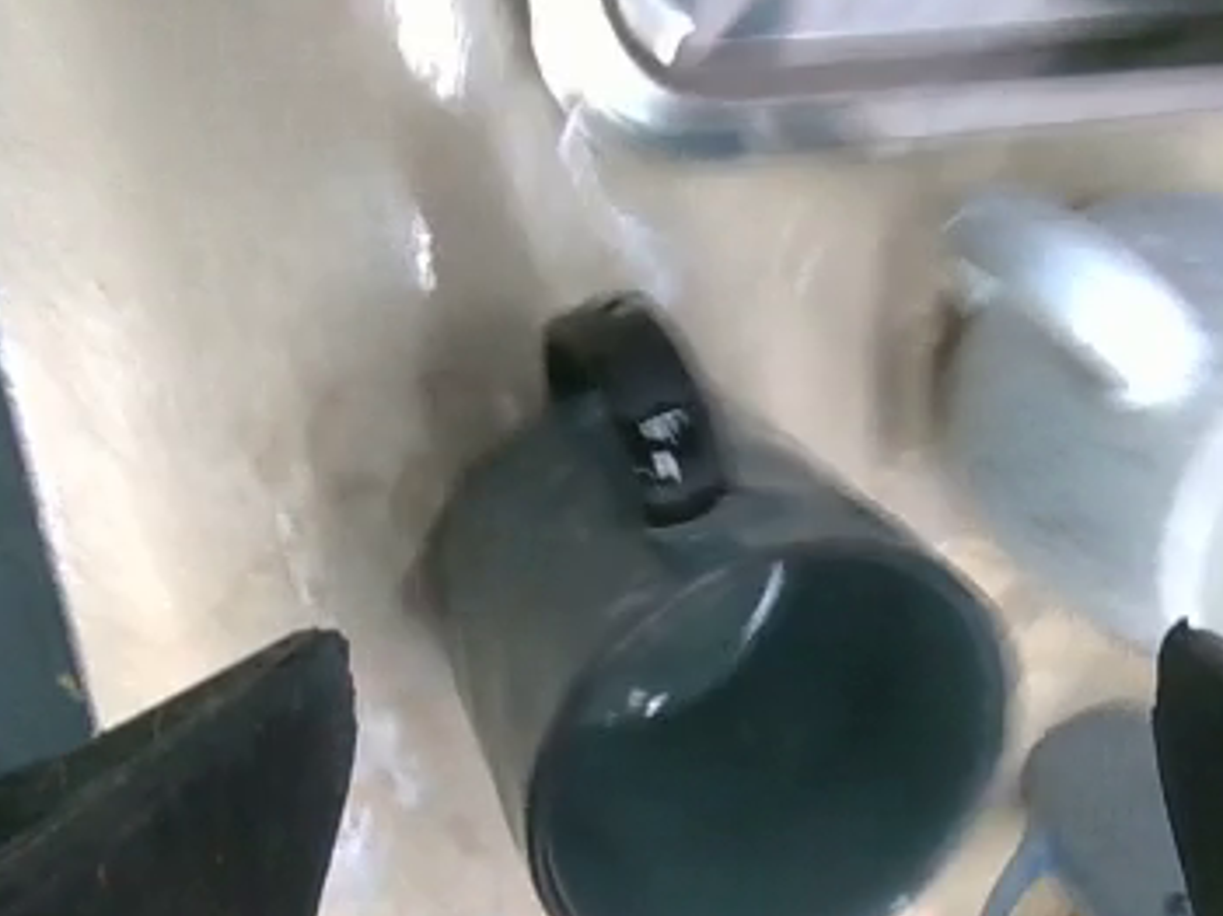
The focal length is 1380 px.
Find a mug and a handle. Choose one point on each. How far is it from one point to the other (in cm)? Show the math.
Mug: at (732, 697), depth ≈ 30.8 cm
Handle: at (1091, 295), depth ≈ 23.0 cm
Gap in the image plane ≈ 10.0 cm
Depth gap = 30.8 − 23.0 = 7.8 cm
Straight-line distance = √(gap in the image plane² + depth gap²) = √(10.0² + 7.8²) = 12.7 cm
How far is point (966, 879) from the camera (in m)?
0.396
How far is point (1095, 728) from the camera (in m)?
0.380
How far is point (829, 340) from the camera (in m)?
0.303
